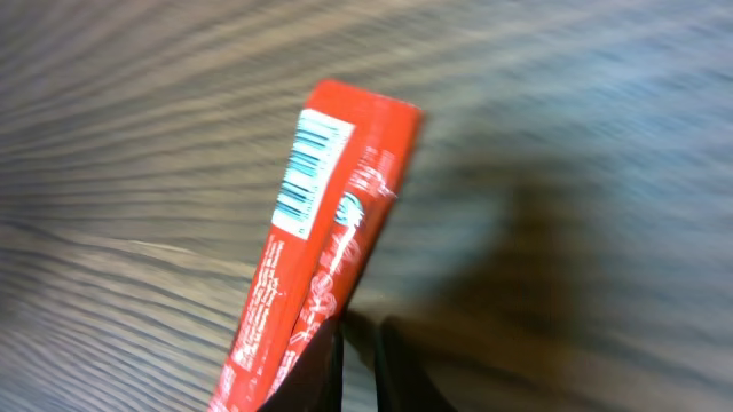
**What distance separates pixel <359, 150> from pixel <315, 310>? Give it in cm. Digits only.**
4.5

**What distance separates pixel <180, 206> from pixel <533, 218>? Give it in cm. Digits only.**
11.3

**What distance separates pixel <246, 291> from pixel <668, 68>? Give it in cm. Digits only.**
12.2

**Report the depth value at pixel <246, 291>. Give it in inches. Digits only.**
4.6

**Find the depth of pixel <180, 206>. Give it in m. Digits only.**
0.131

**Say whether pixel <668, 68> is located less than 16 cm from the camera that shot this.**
Yes

